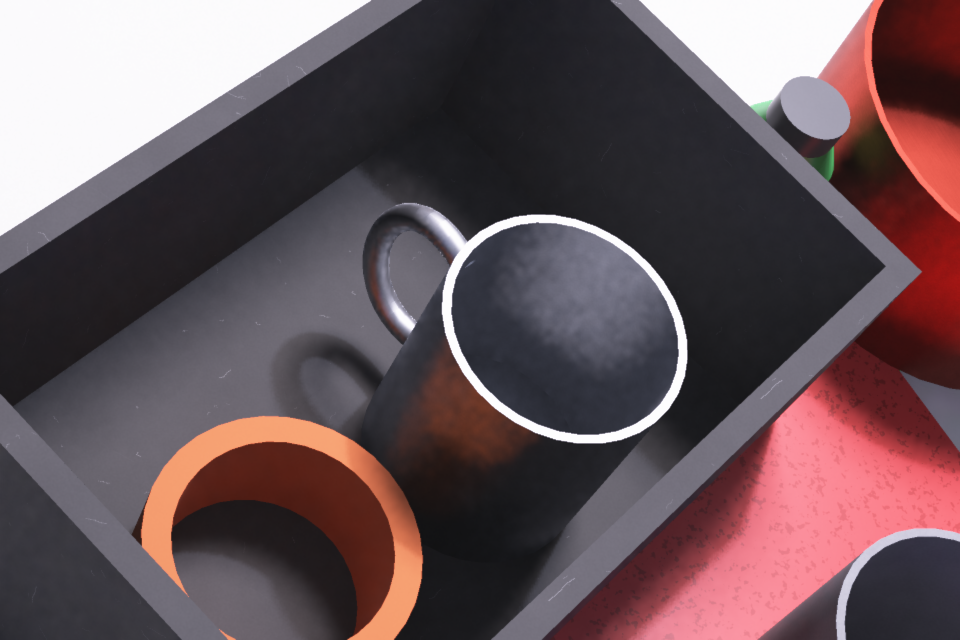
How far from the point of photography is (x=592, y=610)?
74.5 cm

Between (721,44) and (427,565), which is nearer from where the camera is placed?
(427,565)

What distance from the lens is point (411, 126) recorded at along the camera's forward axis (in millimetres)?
825

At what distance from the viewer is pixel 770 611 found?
0.770m

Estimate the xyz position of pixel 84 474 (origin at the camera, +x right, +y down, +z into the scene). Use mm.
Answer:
(-139, 54, 704)

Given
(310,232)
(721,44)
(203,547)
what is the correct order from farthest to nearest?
1. (721,44)
2. (310,232)
3. (203,547)

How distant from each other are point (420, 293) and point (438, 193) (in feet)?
0.162

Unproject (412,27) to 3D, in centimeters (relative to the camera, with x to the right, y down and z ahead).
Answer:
(-2.4, -10.6, 72.2)

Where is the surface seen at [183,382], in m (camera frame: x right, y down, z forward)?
(-0.109, 0.023, 0.734)

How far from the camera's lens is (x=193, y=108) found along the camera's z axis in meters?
0.801

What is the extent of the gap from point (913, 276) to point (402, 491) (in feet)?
0.651

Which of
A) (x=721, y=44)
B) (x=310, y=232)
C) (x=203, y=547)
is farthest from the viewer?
(x=721, y=44)

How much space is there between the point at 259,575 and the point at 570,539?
0.122 meters

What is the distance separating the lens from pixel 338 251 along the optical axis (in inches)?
30.89

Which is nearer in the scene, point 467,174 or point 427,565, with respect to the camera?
point 427,565

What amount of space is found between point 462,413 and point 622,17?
0.555 feet

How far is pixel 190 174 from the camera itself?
0.661 meters

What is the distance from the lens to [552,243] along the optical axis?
707 mm

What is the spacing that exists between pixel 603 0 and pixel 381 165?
0.126 metres

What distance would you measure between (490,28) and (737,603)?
244 millimetres

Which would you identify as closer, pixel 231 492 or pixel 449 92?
pixel 231 492

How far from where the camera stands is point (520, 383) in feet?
2.548

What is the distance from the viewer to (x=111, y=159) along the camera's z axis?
30.56 inches
